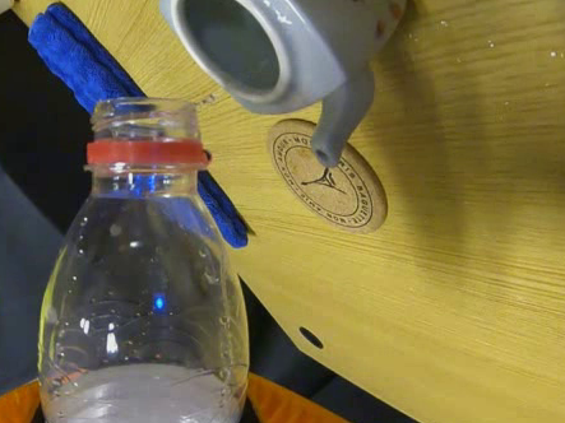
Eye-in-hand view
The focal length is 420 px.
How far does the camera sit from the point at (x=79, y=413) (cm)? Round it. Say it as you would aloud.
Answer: Nine centimetres.
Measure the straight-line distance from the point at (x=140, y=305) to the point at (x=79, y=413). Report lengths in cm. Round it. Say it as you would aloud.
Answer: Four centimetres.
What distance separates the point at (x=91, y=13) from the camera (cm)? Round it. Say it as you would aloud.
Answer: Thirty-one centimetres.
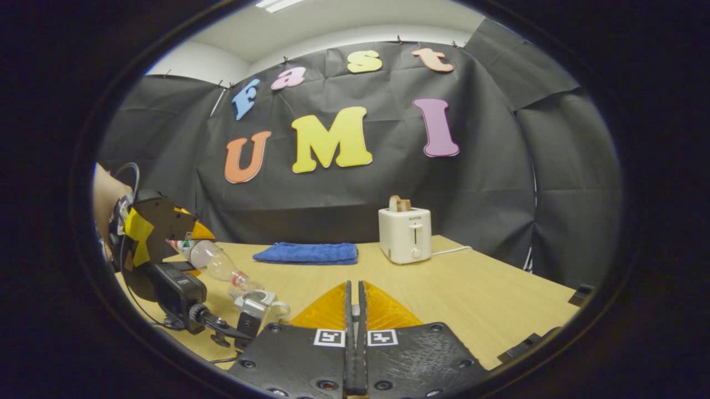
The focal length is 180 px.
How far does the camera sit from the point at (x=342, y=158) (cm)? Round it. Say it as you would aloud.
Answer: Seventy-two centimetres.
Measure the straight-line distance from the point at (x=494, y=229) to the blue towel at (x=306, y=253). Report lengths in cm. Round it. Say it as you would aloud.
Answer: Seventy-five centimetres.
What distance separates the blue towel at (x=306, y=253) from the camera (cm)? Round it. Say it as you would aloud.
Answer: Fifty-five centimetres.
